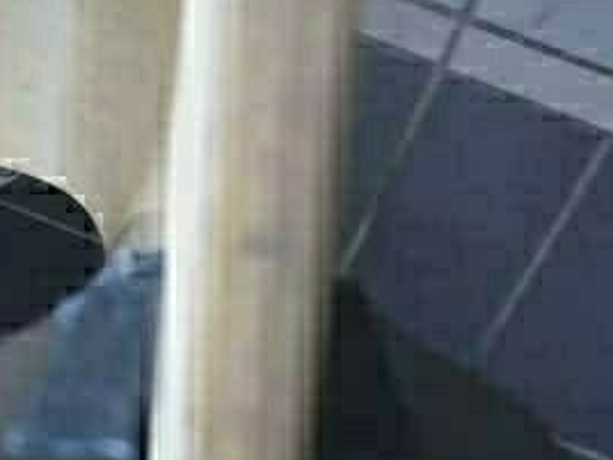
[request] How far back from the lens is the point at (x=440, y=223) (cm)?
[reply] Approximately 103.0 centimetres
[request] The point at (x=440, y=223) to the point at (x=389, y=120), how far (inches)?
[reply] Approximately 3.6 inches
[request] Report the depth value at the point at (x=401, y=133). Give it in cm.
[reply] Approximately 98.9 centimetres
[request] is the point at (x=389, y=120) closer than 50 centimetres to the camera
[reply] No
